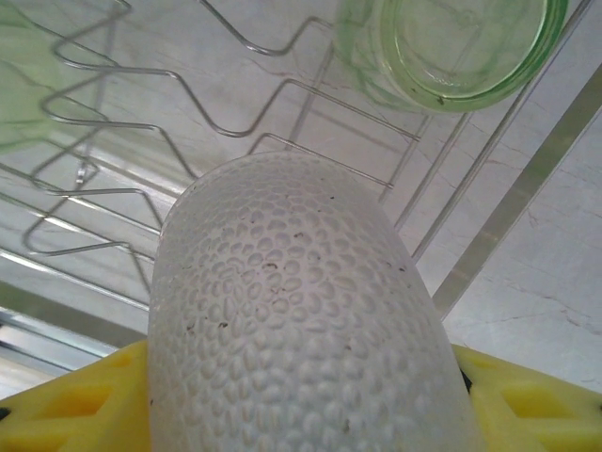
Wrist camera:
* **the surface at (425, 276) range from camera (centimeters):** 26.4
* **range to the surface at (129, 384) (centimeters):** 7.0
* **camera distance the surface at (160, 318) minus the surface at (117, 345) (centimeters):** -23.9
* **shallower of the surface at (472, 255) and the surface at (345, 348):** surface at (345, 348)
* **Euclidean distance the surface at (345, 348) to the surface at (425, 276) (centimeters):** 22.5
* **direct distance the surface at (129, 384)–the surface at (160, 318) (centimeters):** 1.3
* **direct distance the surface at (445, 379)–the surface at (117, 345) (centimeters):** 31.5
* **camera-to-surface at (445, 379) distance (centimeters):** 6.2
